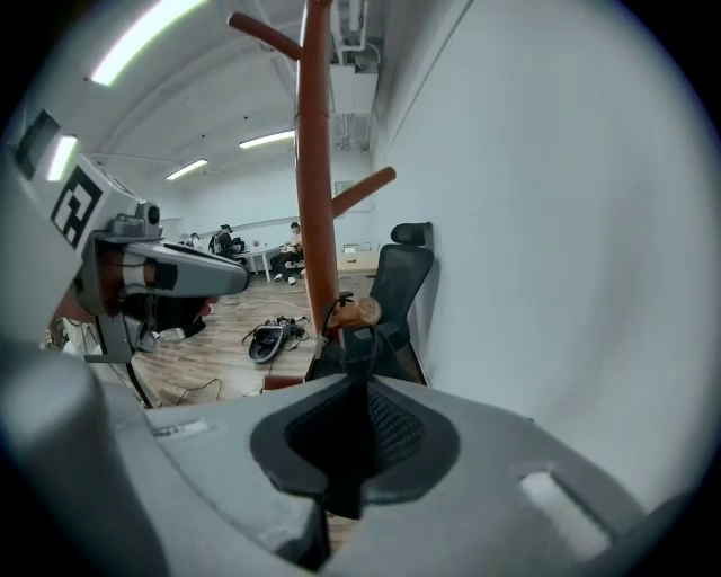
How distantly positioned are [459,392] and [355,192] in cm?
98.4

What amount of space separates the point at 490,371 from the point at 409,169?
1.547m

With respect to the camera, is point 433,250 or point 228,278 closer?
point 228,278

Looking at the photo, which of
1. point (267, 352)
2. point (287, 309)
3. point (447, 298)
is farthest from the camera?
point (287, 309)

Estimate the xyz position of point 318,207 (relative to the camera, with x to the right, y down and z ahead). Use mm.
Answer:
(-39, -70, 137)

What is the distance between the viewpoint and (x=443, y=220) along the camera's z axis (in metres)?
0.859

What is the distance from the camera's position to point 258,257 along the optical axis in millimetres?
4136

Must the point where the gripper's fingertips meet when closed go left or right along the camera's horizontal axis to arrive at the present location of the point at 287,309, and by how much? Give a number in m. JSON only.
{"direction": "left", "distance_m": 1.226}

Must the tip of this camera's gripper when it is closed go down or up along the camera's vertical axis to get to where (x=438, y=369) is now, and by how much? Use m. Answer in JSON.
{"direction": "down", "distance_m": 0.454}

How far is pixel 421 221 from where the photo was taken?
116.7 cm

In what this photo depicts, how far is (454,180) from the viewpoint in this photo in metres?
0.689

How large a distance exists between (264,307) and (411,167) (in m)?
2.932

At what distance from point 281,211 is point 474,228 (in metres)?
4.390

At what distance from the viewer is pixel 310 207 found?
136mm

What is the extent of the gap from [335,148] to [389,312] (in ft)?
13.476

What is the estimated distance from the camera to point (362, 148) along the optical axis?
336.6cm

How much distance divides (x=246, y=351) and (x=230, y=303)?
165.9cm

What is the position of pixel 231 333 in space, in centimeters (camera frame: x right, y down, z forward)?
(-191.9, 64.5, 208.5)

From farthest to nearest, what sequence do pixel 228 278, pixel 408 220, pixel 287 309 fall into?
1. pixel 287 309
2. pixel 408 220
3. pixel 228 278

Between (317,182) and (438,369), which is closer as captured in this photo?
(317,182)

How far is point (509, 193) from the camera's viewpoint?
15.56 inches

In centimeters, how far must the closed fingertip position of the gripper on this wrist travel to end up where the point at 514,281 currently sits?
58.1

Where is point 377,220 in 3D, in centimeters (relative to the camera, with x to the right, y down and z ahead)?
(29.3, -135.3, 321.6)

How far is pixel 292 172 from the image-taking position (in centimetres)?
344.0

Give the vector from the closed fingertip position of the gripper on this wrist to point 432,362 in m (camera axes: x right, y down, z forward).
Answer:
(0.483, 0.455, 0.971)

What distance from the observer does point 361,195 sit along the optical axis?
0.538 ft
